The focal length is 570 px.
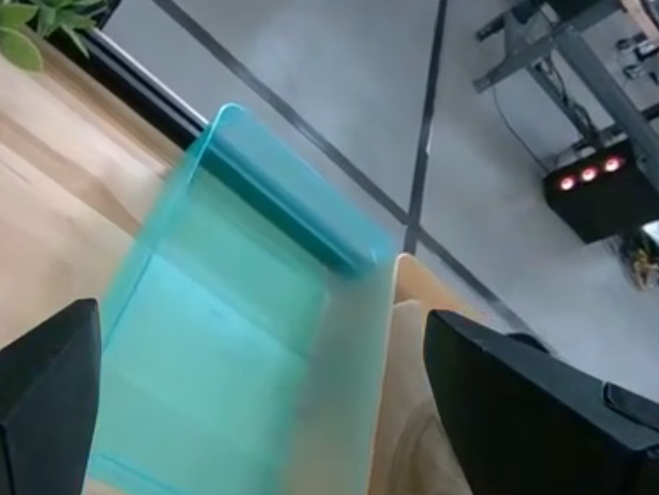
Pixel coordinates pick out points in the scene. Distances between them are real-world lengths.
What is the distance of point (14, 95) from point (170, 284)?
0.533ft

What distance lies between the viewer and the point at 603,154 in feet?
11.643

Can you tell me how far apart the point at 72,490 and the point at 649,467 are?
0.075 meters

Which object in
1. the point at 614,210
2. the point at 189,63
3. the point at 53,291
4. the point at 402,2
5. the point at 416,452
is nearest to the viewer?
the point at 53,291

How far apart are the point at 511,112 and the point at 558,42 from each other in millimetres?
496

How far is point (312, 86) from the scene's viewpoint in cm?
227.1

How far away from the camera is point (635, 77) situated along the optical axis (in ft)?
12.444

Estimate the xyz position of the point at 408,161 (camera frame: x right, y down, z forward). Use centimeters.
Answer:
(33.9, -38.4, 261.0)

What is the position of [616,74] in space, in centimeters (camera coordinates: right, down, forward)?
(166.6, -102.3, 359.0)

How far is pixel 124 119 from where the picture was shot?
1.320 feet

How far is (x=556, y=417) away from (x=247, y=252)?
0.377 meters

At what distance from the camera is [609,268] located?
3898 millimetres

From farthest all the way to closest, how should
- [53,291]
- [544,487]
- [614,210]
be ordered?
[614,210] → [53,291] → [544,487]

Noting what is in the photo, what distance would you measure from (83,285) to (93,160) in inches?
3.66

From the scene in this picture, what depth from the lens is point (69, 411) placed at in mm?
76

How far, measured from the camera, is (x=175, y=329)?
1.215 ft

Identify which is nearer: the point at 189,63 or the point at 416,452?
the point at 416,452

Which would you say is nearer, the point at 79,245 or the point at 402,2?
the point at 79,245

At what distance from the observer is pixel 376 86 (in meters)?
2.655

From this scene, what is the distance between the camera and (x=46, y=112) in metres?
0.356

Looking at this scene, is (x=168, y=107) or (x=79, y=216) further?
(x=168, y=107)

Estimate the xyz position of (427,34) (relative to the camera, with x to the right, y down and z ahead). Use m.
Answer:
(0.542, -1.213, 3.309)

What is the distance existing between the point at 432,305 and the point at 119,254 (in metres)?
0.287
